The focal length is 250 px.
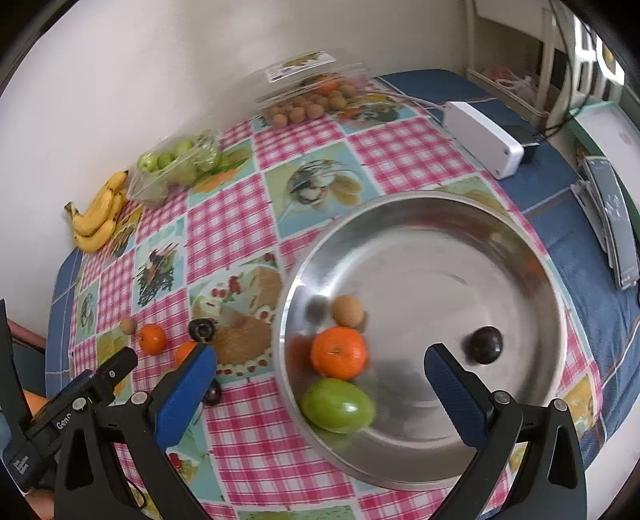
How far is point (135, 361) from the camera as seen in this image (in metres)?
0.15

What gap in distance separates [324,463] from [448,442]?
0.10m

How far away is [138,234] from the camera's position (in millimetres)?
340

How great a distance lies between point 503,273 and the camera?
0.569 ft

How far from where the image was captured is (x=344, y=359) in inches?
6.29

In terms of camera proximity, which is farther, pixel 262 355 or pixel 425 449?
pixel 262 355

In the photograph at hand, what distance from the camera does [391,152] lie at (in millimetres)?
266

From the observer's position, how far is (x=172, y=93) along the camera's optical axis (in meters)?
0.30

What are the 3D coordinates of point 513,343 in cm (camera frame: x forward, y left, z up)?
(15.2, -16.3, -5.8)

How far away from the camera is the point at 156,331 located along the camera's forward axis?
8.91 inches

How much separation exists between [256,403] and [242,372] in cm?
3.2

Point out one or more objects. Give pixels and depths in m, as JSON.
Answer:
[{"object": "green mango", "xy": [338, 405], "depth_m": 0.140}, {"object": "white box", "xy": [482, 138], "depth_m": 0.206}, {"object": "steel bowl", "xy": [519, 255], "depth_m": 0.159}, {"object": "small brown fruit", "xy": [347, 311], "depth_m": 0.185}, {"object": "dark plum", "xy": [485, 345], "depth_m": 0.144}]

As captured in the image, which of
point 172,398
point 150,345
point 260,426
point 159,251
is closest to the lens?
point 172,398

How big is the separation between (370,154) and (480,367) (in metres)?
0.26

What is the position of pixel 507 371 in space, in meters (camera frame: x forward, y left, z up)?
(0.145, -0.155, -0.079)

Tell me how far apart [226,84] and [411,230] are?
42.4 cm

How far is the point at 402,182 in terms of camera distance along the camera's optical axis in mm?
245

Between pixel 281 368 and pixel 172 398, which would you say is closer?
pixel 172 398
